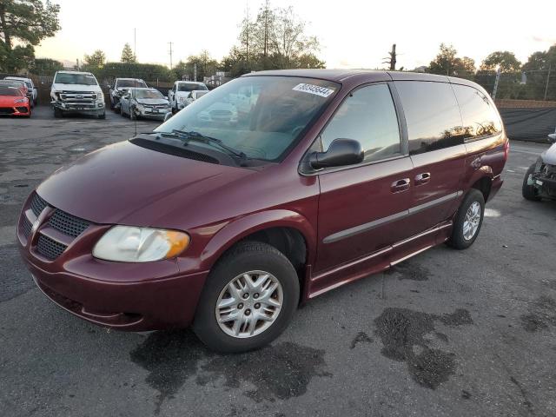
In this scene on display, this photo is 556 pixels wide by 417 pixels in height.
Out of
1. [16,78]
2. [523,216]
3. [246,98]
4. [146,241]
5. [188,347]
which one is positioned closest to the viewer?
[146,241]

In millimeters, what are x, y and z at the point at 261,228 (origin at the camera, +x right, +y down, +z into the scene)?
(-98, 118, 2566)

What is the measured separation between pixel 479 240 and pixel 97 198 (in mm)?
4330

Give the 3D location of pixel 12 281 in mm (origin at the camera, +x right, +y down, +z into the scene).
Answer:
(-2070, 573, 3473)

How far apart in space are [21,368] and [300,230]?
1.77 meters

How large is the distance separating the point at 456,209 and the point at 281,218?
7.94 feet

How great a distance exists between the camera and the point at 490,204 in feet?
22.9

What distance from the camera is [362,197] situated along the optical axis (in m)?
3.12

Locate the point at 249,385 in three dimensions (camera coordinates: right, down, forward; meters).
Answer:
(-0.16, 0.98, 2.46)

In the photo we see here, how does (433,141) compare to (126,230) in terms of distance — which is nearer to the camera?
(126,230)

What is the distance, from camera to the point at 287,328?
304 cm

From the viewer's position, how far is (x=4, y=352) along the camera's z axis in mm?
2621

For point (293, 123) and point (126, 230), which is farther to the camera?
point (293, 123)

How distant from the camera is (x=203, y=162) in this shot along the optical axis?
9.20ft

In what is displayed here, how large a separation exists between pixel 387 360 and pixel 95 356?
1759 millimetres

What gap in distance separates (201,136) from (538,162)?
593cm

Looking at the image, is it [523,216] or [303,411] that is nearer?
[303,411]

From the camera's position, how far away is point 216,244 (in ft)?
7.82

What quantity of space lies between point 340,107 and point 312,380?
5.85ft

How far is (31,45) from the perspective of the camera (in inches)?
1597

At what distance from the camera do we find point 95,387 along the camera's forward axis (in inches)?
93.8

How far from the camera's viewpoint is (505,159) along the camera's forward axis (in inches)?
195

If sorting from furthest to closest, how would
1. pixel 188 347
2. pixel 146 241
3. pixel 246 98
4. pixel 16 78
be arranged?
pixel 16 78 > pixel 246 98 > pixel 188 347 > pixel 146 241
